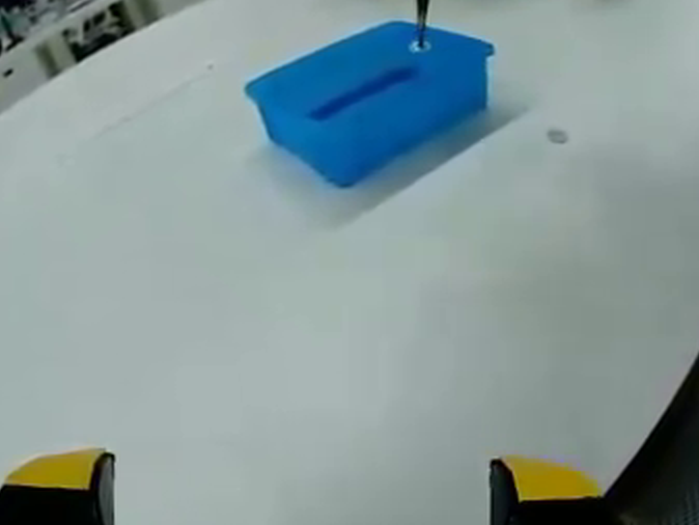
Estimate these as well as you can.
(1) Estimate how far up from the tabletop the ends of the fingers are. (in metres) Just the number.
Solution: 0.063
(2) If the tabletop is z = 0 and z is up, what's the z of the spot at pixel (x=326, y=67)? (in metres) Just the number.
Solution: 0.038
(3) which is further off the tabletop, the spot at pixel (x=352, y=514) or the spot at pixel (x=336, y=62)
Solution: spot at pixel (x=336, y=62)
